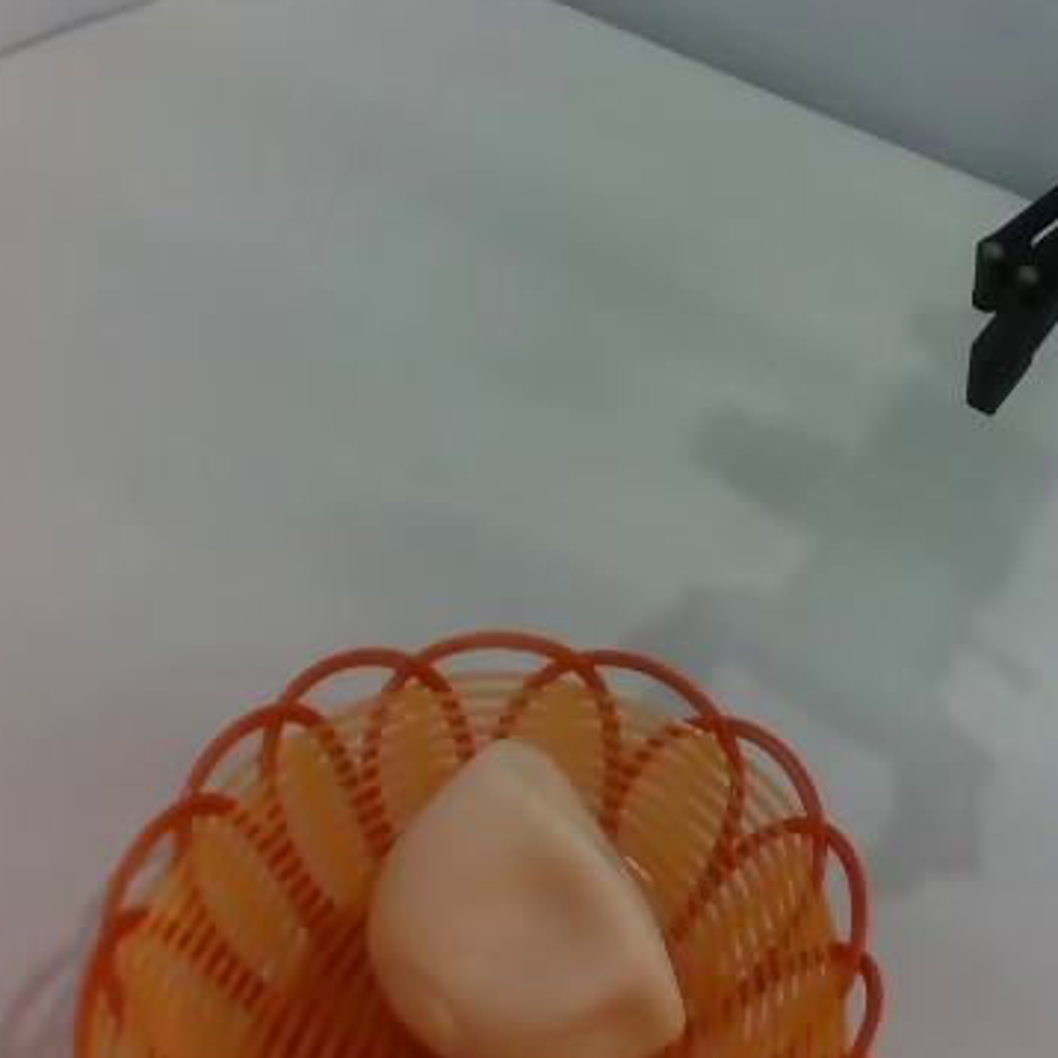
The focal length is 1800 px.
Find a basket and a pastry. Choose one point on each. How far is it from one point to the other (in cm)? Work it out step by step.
Basket: at (223, 879), depth ≈ 32.7 cm
Pastry: at (518, 926), depth ≈ 31.6 cm
Difference in the image plane ≈ 5.4 cm
Depth difference = 32.7 - 31.6 = 1.1 cm
Distance = sqrt(difference in the image plane^2 + depth difference^2) = sqrt(5.4^2 + 1.1^2) = 5.5 cm
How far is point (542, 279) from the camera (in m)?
0.644
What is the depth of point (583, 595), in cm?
49.7
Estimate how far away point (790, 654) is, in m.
0.505
